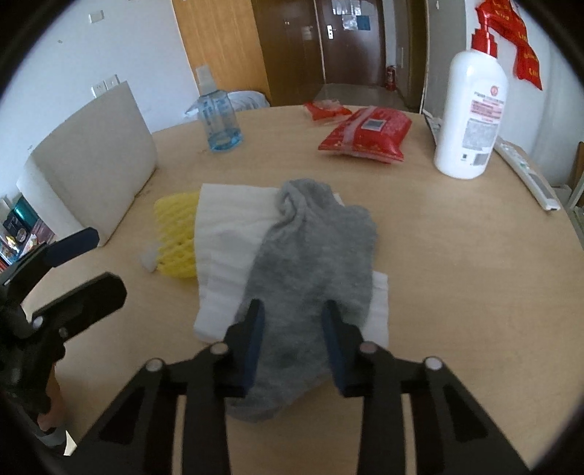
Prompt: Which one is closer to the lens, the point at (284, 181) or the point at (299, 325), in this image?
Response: the point at (299, 325)

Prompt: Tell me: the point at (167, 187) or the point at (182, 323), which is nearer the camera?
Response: the point at (182, 323)

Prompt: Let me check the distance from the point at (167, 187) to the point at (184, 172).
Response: 1.3 inches

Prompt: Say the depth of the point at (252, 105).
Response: 47.4 inches

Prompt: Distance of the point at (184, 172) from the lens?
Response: 10.5 inches

